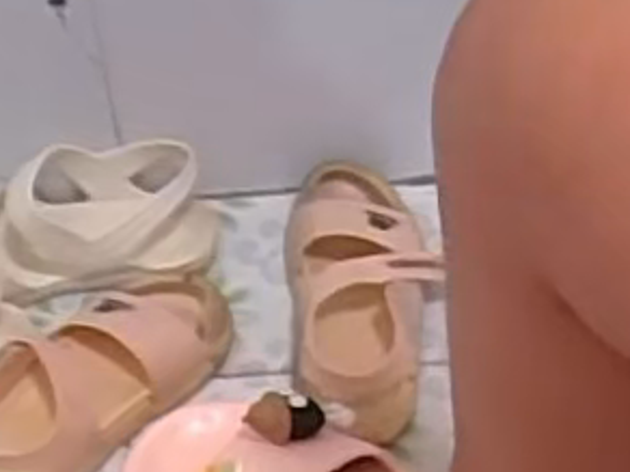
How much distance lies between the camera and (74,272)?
0.93m

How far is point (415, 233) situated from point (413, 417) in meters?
0.13

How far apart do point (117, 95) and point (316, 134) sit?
14.1 cm

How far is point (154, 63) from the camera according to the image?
0.90 metres

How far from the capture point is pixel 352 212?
0.93 m

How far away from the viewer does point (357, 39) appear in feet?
2.90

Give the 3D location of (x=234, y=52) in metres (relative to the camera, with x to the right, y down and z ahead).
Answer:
(-0.053, -0.119, 0.892)

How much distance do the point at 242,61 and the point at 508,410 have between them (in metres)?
0.45

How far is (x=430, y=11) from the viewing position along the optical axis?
86.2 cm

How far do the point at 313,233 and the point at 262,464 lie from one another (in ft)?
0.69

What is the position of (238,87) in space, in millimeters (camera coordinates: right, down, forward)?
(-52, -99, 917)

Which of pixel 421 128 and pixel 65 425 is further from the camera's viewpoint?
pixel 421 128

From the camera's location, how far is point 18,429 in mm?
873

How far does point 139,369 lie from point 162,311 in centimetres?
4.4

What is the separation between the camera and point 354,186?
97.0 cm

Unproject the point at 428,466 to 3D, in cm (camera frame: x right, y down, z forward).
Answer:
(7.2, 14.7, 86.4)

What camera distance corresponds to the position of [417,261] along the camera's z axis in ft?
2.96

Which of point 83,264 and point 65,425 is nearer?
point 65,425

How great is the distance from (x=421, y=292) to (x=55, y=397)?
0.25 meters

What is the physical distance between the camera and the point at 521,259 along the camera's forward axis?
43.5cm
